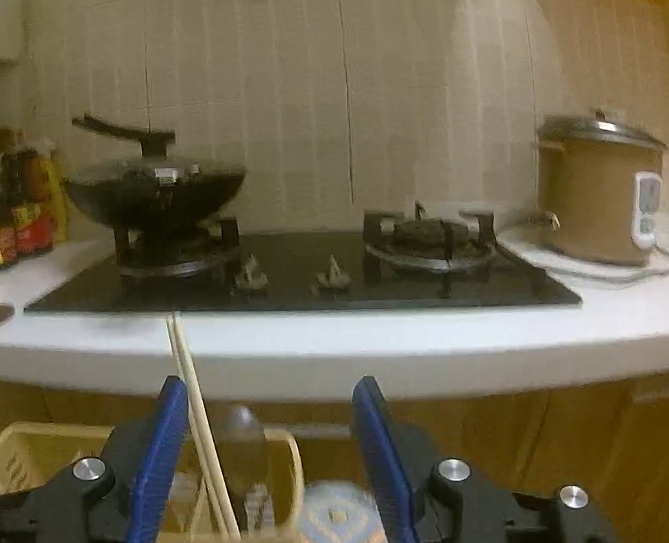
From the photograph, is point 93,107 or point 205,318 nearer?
point 205,318

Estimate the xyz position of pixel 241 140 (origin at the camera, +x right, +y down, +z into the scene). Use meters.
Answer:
(-0.198, -0.291, 0.881)

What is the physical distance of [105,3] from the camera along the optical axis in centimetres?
75.8

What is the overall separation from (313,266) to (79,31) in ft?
2.763

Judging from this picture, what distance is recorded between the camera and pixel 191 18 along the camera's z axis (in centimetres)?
79.1

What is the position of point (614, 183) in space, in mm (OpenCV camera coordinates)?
(467, -145, 574)

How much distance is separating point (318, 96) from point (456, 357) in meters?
0.681

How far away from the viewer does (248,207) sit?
3.032ft

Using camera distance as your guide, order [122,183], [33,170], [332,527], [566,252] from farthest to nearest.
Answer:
[33,170], [566,252], [122,183], [332,527]

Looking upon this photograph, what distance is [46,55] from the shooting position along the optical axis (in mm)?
782

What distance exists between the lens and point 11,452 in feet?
0.614

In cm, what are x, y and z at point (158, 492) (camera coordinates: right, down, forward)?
(-3.7, 4.8, 7.6)

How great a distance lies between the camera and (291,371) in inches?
14.68

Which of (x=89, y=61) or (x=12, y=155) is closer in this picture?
(x=12, y=155)

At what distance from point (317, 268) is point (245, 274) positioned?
12.1 centimetres

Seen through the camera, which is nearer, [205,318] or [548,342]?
[548,342]

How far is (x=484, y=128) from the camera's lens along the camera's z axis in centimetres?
88.5

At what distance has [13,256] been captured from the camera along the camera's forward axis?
67.7cm

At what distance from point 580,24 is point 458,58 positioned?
38.6 centimetres

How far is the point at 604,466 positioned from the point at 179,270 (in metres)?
0.687

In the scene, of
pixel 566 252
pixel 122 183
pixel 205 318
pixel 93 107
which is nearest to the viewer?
pixel 205 318

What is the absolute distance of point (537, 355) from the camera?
1.229 ft
